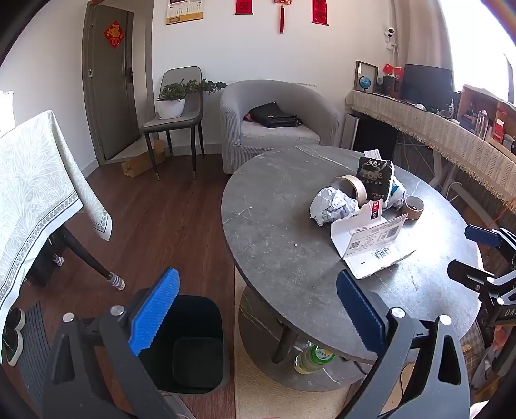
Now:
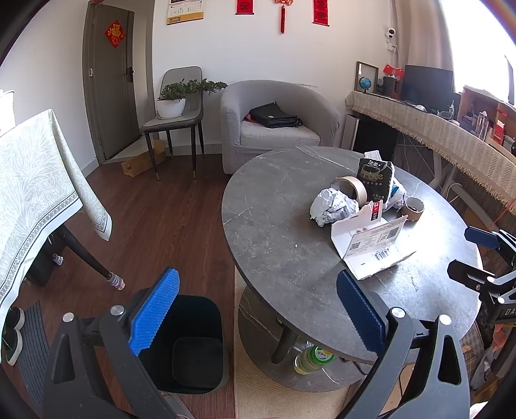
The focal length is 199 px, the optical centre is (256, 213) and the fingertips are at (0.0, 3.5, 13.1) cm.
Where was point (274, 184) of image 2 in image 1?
[274, 183]
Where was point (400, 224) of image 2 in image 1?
[400, 223]
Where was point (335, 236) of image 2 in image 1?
[334, 235]
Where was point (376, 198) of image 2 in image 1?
[376, 197]
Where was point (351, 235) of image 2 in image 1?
[350, 234]
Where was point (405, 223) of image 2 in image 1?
[405, 221]
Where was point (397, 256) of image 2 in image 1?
[397, 255]
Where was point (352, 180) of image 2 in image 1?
[351, 179]
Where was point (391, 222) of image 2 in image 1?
[390, 220]
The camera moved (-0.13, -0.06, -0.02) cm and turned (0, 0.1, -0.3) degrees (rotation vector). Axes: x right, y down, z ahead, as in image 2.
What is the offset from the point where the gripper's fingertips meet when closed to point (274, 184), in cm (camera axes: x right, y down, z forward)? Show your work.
In image 1: (274, 183)
Lens distortion: small
With the camera's turn undone = (274, 183) rotated by (0, -0.1, 0.3) degrees = (274, 183)
Disparity in y = 183 - 184 = -1 px, too small to triangulate
Estimated depth ~ 30.5 cm
Right of the camera ~ 2.9 cm
Down from the camera ~ -4.5 cm
Offset = (right, down, depth) - fingertips = (2.9, -4.5, 30.5) - (0.0, 3.5, 13.1) = (2.9, -8.0, 17.4) cm
If I closed now, would that point be between the fingertips? no
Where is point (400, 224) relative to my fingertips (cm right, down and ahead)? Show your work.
In image 1: (400, 223)
Lens distortion: too large to triangulate
Estimated depth ~ 17.0 cm
Right of the camera ~ 15.4 cm
Down from the camera ~ 1.2 cm
Offset = (right, down, depth) - fingertips = (15.4, 1.2, 17.0) - (0.0, 3.5, 13.1) = (15.4, -2.3, 3.9) cm
If I closed now, would that point be between the fingertips? no
